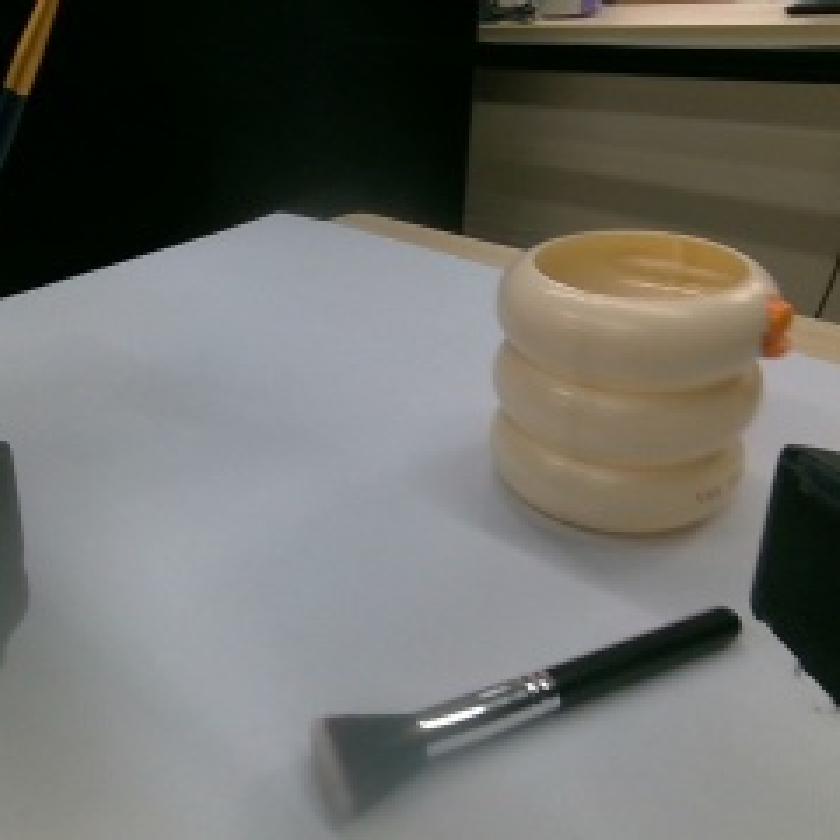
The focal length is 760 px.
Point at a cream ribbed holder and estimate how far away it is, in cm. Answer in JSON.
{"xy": [645, 313], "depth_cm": 25.6}
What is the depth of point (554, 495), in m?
0.303
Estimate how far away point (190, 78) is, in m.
0.984
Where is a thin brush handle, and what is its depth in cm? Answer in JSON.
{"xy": [474, 715], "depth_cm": 22.4}
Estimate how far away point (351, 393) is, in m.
0.418
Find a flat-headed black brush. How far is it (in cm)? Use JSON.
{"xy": [372, 747], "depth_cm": 21.3}
